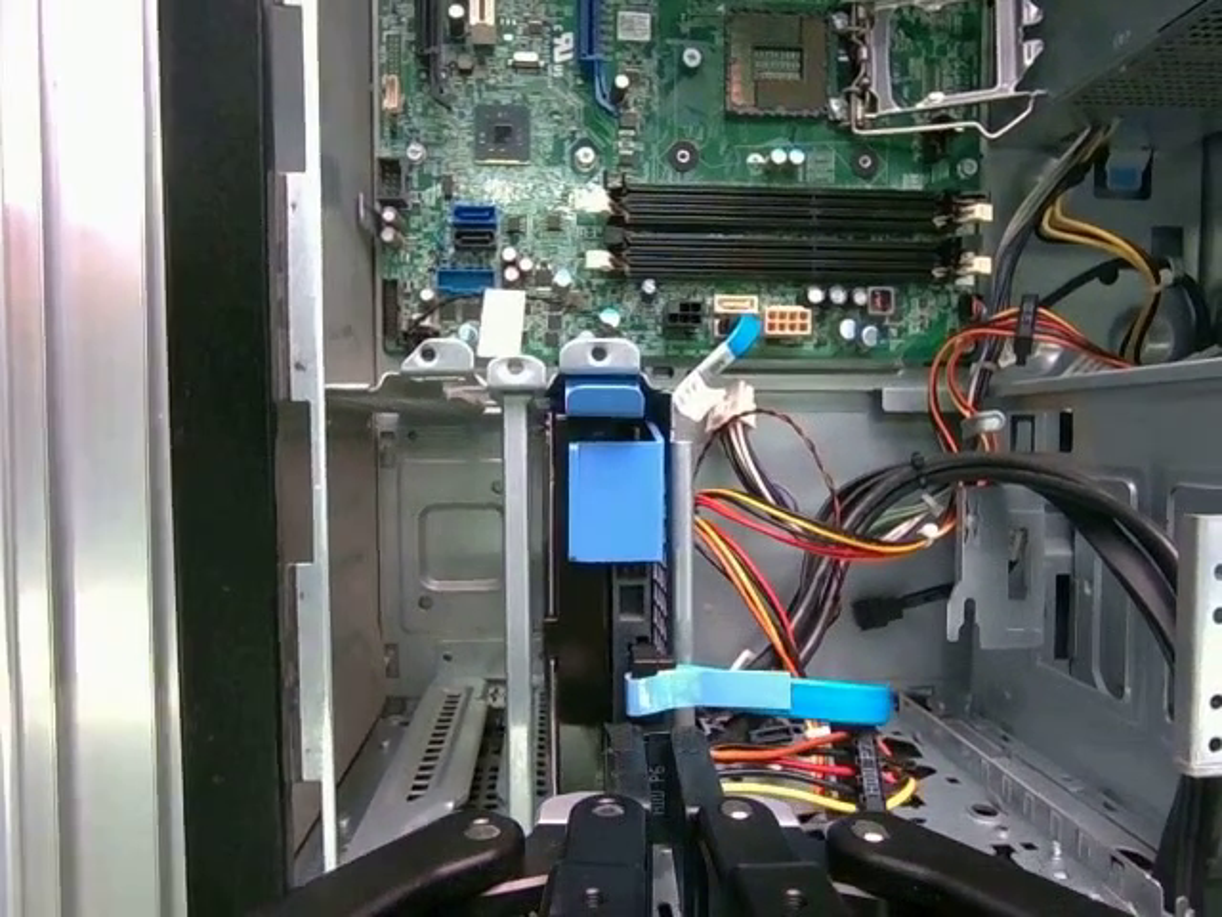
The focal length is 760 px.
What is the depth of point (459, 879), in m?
0.10
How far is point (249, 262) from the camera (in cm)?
14.0
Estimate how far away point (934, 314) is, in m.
0.31
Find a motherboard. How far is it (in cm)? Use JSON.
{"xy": [642, 170], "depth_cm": 30.1}
